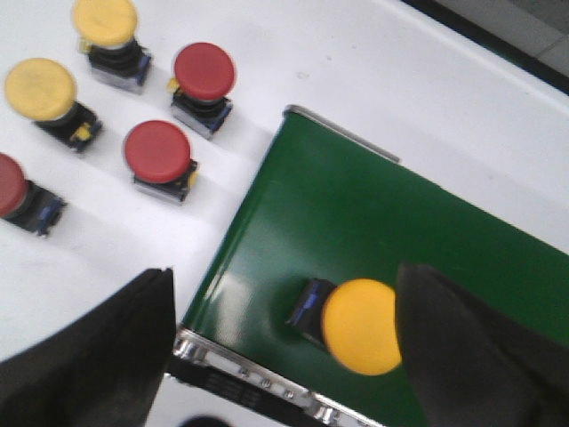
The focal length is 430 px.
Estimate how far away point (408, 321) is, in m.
0.114
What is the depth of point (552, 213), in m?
0.379
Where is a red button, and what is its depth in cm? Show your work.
Location: (156, 147)
Opposite edges: (124, 151), (189, 151)
Apparent size = 189 - 124 = 65 px
Real size: about 3.6 cm
Depth = focal length * real size / apparent size = 430 * 3.6 / 65 = 23.8 cm
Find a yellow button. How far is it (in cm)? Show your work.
Location: (358, 315)
Opposite edges: (355, 280), (364, 373)
Apparent size = sqrt((364 - 355)^2 + (373 - 280)^2) = 93 px
Real size: about 3.8 cm
Depth = focal length * real size / apparent size = 430 * 3.8 / 93 = 17.6 cm
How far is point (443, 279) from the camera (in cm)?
10.3
